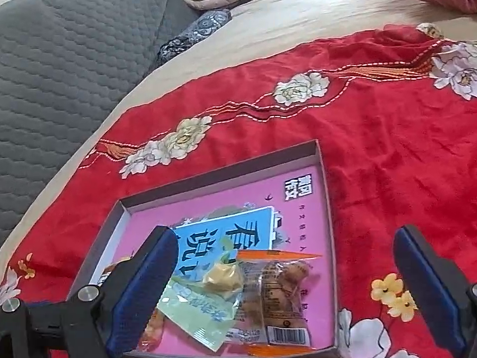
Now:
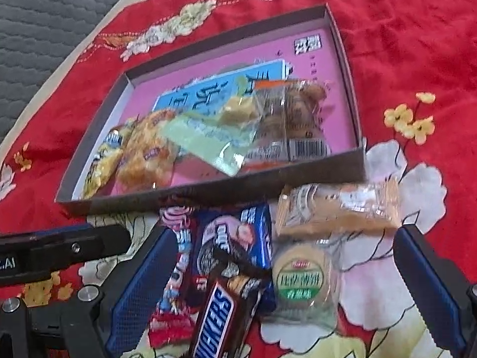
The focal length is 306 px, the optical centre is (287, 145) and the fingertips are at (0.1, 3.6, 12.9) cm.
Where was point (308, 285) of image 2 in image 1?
out of view
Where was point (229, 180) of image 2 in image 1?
out of view
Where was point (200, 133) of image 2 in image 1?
[185, 300]
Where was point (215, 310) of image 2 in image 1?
out of view
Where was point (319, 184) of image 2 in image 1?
out of view
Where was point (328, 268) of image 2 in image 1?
out of view
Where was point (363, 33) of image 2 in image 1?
[356, 174]
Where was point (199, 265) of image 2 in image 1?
out of view
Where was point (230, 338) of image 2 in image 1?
out of view
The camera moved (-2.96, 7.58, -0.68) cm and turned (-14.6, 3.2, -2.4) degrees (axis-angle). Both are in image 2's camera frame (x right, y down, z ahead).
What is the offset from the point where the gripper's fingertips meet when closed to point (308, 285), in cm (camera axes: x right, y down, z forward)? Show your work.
Same point in image 1: out of view, so can't triangulate
Estimated depth ~ 15.0 cm
Right of the camera ~ 1.1 cm
Down from the camera ~ 7.4 cm
From the fingertips = (right, down, depth) - fingertips = (1.1, 7.4, 15.0) - (0.1, 3.6, 12.9) = (1.0, 3.8, 2.1) cm
Would the fingertips close on that exact spot? no
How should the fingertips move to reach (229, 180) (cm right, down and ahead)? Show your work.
Same point in image 1: out of view, so can't triangulate
Estimated depth ~ 20.0 cm
Right of the camera ~ -3.9 cm
Down from the camera ~ 2.4 cm
From the fingertips = (right, down, depth) - fingertips = (-3.9, 2.4, 20.0) - (0.1, 3.6, 12.9) = (-4.0, -1.2, 7.1) cm
Would the fingertips close on that exact spot? no
